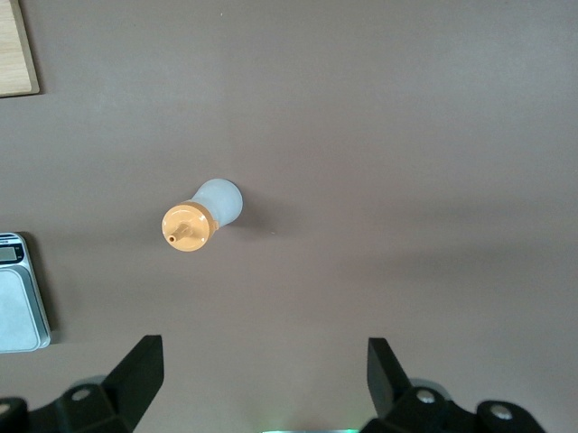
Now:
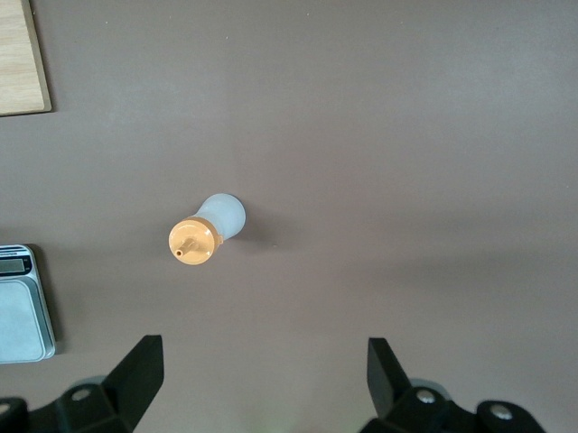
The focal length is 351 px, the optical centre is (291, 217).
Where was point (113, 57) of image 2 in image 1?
[102, 35]
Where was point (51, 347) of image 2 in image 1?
[46, 337]
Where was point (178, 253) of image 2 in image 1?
[171, 239]
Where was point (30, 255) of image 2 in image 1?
[21, 243]
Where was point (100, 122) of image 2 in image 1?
[91, 104]
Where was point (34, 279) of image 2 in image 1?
[27, 267]
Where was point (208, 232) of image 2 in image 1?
[202, 217]
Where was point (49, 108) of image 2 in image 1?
[37, 90]
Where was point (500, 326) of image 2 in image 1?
[503, 313]
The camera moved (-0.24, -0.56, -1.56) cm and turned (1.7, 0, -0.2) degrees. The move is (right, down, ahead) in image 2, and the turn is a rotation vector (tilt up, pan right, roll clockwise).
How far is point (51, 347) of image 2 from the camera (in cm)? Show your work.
Same point in image 1: (46, 337)
Lens distortion: small
Corrected for the turn = (46, 337) rotated by (-1.7, 0, 0.2) degrees = (43, 348)
Shift in x = 43 - 51 = -8 px, too small to triangulate
Depth by eye: about 58.5 cm
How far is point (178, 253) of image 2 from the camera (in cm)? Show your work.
Same point in image 1: (171, 239)
Lens distortion: small
Corrected for the turn = (171, 239) rotated by (-1.7, 0, 0.2) degrees = (171, 249)
Shift in x = 171 - 178 = -7 px, too small to triangulate
Depth by eye: about 37.6 cm
